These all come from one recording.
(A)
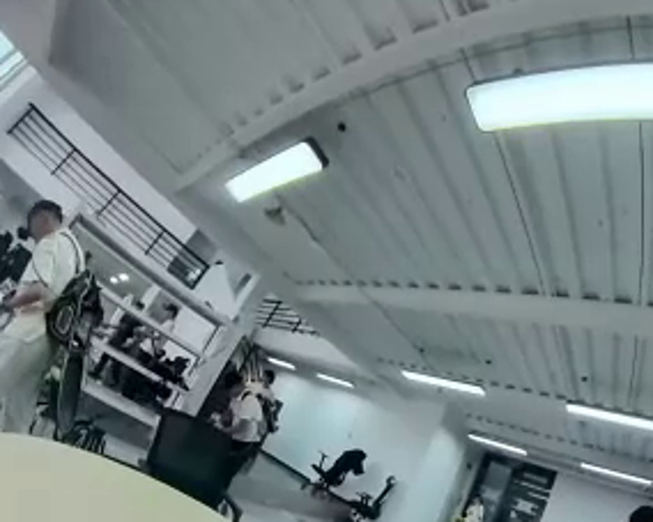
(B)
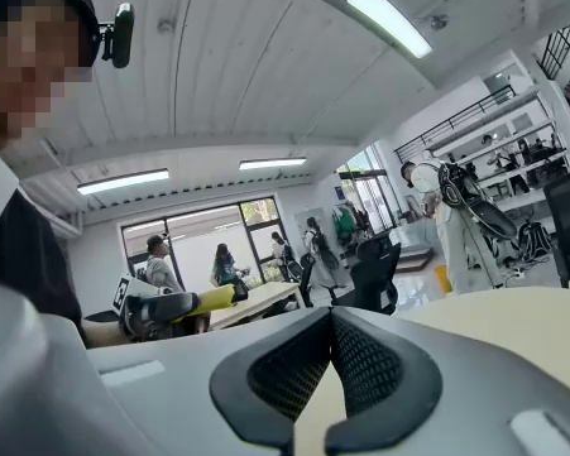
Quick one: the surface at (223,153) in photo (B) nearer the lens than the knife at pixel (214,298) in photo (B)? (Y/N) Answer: N
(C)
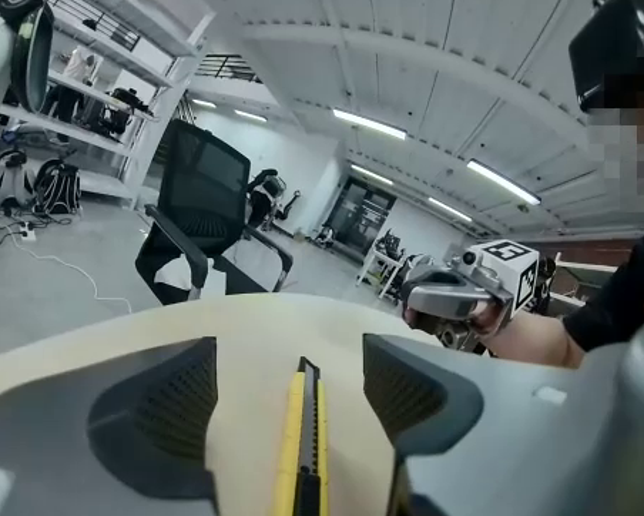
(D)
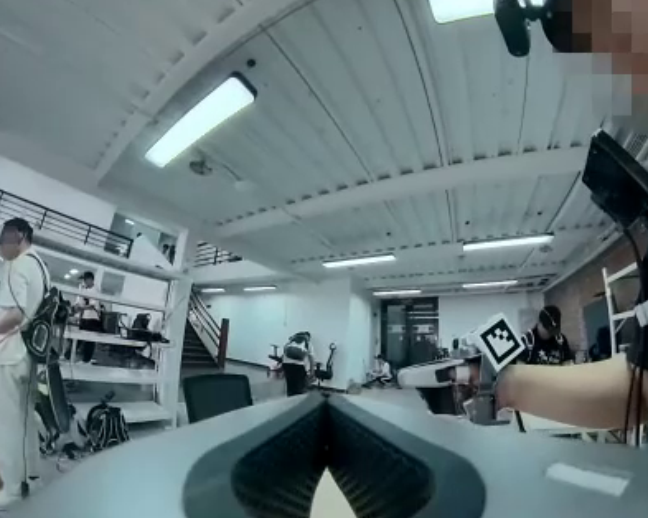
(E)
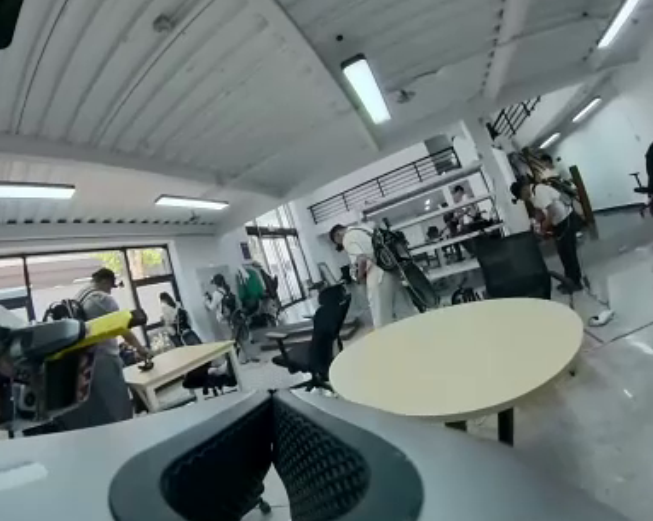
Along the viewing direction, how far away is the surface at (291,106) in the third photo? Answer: 3.57 m
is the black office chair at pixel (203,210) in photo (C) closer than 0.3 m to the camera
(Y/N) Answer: N
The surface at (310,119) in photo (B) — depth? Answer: 2.61 m
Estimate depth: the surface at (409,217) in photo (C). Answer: 4.47 m
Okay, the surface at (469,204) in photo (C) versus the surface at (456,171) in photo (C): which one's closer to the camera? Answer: the surface at (456,171) in photo (C)
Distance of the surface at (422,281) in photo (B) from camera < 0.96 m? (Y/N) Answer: N
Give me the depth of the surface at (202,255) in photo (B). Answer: 4.15 m
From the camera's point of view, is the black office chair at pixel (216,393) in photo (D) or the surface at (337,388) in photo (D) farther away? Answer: the surface at (337,388) in photo (D)
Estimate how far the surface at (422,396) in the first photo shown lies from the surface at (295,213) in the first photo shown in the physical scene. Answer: 3.81 m
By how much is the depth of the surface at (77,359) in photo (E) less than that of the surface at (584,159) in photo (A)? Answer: 1.24 m
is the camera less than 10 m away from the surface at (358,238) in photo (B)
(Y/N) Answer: Y
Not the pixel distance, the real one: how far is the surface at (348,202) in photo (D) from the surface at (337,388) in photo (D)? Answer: 4.06 m
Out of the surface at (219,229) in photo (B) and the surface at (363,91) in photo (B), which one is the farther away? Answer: the surface at (219,229) in photo (B)
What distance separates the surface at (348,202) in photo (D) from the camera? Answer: 2.70 m
